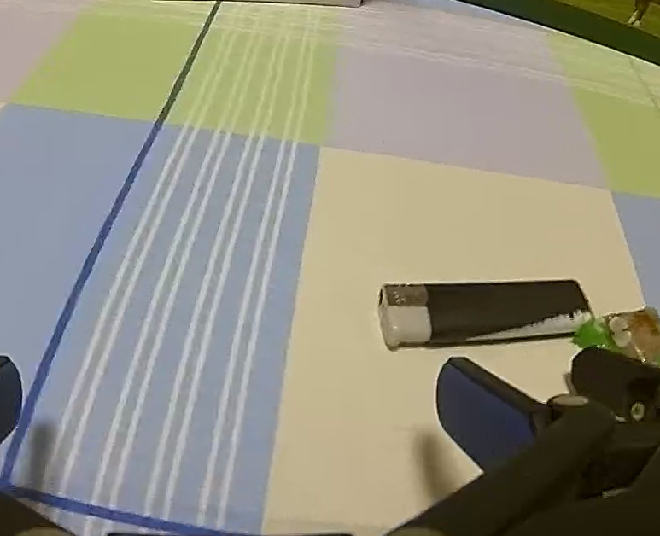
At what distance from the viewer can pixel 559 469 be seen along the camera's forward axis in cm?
8.2

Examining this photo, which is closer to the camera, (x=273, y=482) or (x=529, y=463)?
(x=529, y=463)

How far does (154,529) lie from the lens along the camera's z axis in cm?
15.8

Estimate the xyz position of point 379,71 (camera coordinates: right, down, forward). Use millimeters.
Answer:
(28, -105, 333)

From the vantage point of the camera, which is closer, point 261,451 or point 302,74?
point 261,451

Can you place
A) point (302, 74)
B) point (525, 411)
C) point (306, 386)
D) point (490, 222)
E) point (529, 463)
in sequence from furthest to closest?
point (302, 74) > point (490, 222) > point (306, 386) > point (525, 411) > point (529, 463)

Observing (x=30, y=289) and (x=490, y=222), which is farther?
(x=490, y=222)

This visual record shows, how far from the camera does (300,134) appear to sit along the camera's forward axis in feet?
0.931

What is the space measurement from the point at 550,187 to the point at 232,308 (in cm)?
16.6

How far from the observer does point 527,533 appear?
0.215ft

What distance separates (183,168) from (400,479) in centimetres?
15.1

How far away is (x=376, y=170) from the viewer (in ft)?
0.905

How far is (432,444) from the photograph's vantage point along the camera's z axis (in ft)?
0.629

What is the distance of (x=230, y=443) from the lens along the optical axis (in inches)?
7.10

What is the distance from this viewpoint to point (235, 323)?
208 mm

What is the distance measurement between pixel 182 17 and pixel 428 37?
5.89 inches

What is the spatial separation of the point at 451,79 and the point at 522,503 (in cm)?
30.0

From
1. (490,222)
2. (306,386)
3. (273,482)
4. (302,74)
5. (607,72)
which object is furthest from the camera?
(607,72)

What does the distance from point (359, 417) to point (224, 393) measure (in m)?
0.042

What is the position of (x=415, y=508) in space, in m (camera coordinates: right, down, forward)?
(0.026, 0.070, 0.176)

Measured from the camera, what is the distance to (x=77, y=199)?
23.2 centimetres

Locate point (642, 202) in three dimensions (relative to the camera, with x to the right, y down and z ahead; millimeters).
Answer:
(161, -29, 297)

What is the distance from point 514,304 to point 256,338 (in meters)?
0.093
